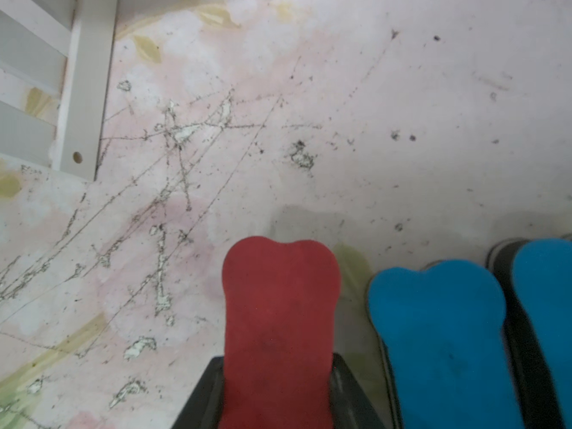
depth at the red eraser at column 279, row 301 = 9 centimetres.
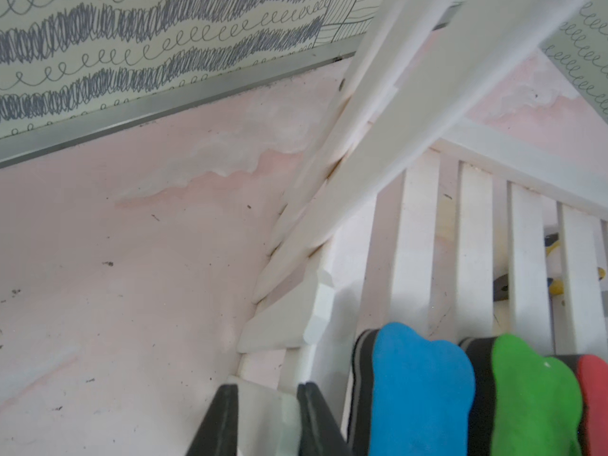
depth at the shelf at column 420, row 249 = 17 centimetres.
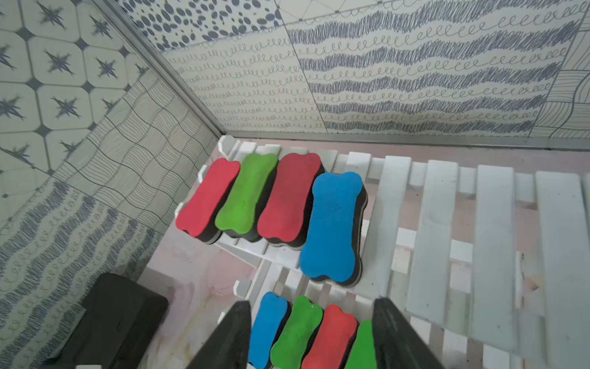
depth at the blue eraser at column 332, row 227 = 16 centimetres.
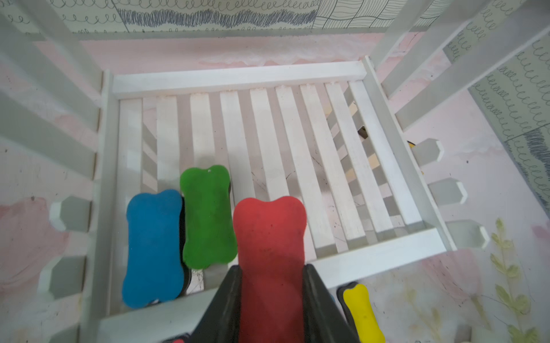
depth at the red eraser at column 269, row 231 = 9 centimetres.
